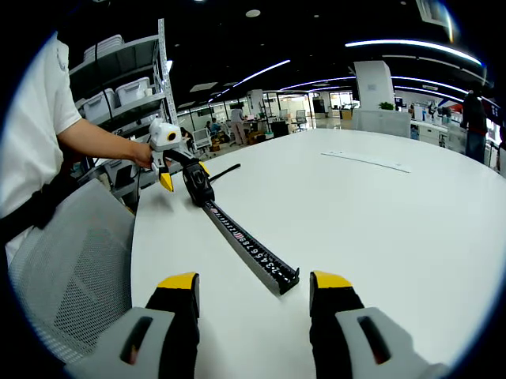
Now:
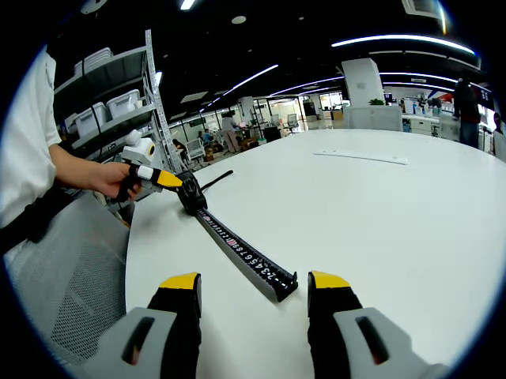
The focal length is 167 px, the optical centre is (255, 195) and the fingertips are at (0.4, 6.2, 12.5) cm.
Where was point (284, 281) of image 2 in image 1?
[287, 275]
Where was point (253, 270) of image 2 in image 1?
[258, 263]
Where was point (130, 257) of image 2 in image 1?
[136, 247]
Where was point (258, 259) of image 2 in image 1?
[264, 253]
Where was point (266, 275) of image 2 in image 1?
[270, 269]
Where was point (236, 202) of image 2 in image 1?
[242, 196]
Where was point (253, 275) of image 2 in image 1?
[258, 268]
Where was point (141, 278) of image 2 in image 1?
[146, 269]
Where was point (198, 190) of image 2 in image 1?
[207, 182]
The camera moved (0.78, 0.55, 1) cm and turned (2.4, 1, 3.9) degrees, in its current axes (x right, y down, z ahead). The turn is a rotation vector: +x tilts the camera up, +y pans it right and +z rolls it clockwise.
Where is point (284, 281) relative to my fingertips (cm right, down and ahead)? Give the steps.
Same point in image 1: (287, 275)
Lens distortion: too large to triangulate
Estimated depth ≈ 13.0 cm
Right of the camera ≈ 2.5 cm
Down from the camera ≈ 7.5 cm
Offset = (right, down, depth) - fingertips = (2.5, 7.5, 13.0) - (0.4, 6.2, 12.5) = (2.1, 1.3, 0.5) cm
Is that point where the fingertips would close? maybe
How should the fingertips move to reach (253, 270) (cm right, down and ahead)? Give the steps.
Same point in image 1: (258, 263)
Lens distortion: small
Corrected for the turn = (258, 263) rotated by (-2.4, -1, -3.9) degrees = (260, 271)
Parallax in x = 260 - 253 = 7 px, too small to triangulate
Estimated depth ≈ 15.2 cm
Right of the camera ≈ -0.2 cm
Down from the camera ≈ 7.4 cm
Offset = (right, down, depth) - fingertips = (-0.2, 7.4, 15.2) - (0.4, 6.2, 12.5) = (-0.6, 1.2, 2.7) cm
Is that point where the fingertips would close? no
